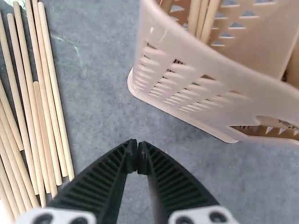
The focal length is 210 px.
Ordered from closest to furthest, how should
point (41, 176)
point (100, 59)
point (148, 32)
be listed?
point (148, 32) → point (41, 176) → point (100, 59)

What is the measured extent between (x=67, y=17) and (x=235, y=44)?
0.17 meters

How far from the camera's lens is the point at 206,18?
12.8 centimetres

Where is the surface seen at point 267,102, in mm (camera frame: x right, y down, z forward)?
(51, -4, 96)

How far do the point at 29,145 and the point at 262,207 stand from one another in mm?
258

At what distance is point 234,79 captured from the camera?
8.9cm

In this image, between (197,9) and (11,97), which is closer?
(197,9)

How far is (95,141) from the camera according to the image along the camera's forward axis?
0.22 m

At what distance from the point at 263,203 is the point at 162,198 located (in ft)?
0.68

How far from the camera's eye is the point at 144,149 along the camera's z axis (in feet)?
0.40

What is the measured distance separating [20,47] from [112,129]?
126mm

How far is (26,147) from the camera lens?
20.5 cm

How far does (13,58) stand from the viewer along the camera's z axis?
0.696 ft

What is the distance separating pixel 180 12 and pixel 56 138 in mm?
162

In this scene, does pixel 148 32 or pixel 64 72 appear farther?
pixel 64 72

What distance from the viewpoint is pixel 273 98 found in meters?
0.09

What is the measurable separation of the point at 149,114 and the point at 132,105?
0.02 metres

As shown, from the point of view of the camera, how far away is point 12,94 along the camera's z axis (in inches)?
8.17

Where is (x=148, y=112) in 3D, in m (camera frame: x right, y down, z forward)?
(-0.006, 0.000, 0.229)

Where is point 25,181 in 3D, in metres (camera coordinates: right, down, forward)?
(-0.122, 0.066, 0.201)

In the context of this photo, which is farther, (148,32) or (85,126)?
(85,126)

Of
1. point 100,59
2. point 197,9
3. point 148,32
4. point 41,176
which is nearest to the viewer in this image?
point 148,32

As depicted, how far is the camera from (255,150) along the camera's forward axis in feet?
0.80
